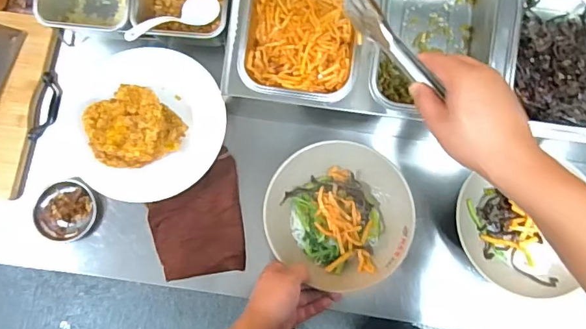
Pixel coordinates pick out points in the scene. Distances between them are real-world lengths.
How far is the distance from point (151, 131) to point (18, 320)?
116.0 centimetres

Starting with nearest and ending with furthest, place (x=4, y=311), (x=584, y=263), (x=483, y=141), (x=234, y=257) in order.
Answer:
(x=584, y=263) < (x=483, y=141) < (x=234, y=257) < (x=4, y=311)

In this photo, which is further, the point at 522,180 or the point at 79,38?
the point at 79,38

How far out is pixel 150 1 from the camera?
72.9 centimetres

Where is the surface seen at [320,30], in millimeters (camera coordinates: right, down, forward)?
(40, -199, 684)

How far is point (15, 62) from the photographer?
0.741 meters

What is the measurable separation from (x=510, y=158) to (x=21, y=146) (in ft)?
2.306

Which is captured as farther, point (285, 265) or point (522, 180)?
point (285, 265)

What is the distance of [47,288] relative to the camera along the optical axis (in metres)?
1.502

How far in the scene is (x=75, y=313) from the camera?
150.1cm

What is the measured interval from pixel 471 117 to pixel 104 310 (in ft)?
4.602

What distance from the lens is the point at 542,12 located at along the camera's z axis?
739 millimetres

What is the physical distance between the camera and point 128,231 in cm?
73.8

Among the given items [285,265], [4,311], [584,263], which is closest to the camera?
[584,263]

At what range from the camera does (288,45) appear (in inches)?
27.86

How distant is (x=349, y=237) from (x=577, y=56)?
427 millimetres

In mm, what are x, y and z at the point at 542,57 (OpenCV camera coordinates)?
(363, -157, 679)

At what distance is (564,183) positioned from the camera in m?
0.392

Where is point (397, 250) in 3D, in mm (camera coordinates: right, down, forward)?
(150, 123, 680)

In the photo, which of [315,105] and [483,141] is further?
[315,105]

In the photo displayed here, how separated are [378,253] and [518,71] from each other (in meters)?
0.331

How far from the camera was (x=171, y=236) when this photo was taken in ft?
2.384

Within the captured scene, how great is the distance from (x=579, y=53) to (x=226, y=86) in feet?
1.709
